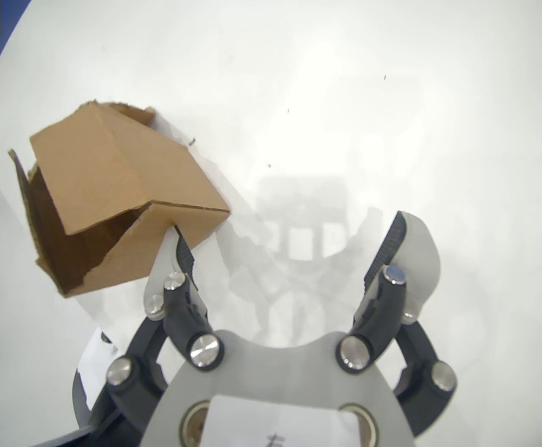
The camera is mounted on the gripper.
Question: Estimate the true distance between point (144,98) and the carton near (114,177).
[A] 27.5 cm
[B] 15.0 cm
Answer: [B] 15.0 cm

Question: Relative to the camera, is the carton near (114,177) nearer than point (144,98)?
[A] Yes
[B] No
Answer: [A] Yes

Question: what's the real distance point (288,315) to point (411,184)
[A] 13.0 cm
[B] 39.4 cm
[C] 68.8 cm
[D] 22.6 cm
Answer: [A] 13.0 cm

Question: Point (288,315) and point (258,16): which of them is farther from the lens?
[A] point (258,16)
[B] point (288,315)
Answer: [A] point (258,16)

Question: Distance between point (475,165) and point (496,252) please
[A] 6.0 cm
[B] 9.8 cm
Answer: [A] 6.0 cm

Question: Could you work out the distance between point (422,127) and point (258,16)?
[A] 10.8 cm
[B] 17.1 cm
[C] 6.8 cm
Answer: [B] 17.1 cm

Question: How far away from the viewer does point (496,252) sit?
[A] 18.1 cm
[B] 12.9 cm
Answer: [B] 12.9 cm

